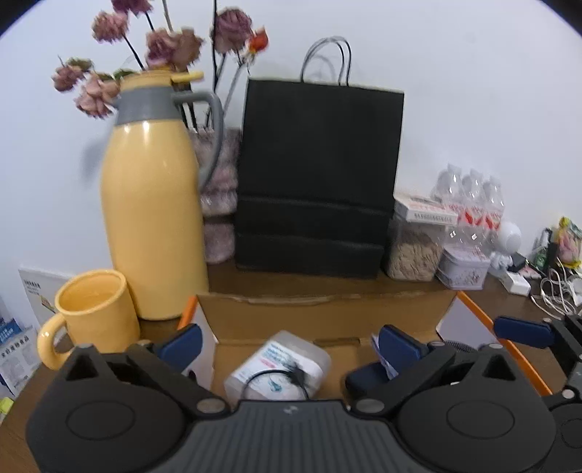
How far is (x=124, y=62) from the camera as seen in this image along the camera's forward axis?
0.39 meters

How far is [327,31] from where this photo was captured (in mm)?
377

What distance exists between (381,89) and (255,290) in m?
0.38

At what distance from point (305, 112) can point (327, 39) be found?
0.680ft

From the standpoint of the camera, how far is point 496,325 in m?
0.16

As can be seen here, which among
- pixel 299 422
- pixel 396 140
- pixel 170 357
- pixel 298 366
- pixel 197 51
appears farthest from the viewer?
pixel 396 140

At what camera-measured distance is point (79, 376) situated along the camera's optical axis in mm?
65

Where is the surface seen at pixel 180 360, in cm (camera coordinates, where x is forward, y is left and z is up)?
(11.1, 5.1, -4.5)

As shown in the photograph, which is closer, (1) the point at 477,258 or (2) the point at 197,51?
(2) the point at 197,51

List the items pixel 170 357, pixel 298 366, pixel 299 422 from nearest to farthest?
1. pixel 299 422
2. pixel 170 357
3. pixel 298 366

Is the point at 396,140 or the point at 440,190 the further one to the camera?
the point at 440,190

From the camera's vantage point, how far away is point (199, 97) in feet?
0.83

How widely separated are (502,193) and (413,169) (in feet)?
0.86

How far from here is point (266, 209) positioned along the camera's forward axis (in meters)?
0.43

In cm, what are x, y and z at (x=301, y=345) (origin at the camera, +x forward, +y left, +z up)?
(24.7, -0.9, -7.8)

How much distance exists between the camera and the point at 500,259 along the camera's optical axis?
514mm

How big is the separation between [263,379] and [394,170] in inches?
13.80

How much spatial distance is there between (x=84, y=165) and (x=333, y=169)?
1.974 ft

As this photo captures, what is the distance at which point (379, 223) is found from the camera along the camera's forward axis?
16.78 inches

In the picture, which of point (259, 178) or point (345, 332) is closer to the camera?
point (345, 332)

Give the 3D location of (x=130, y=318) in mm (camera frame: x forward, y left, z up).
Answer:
(269, 187, -65)

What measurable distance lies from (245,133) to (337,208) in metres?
0.19

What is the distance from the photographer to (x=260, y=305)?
28.0cm
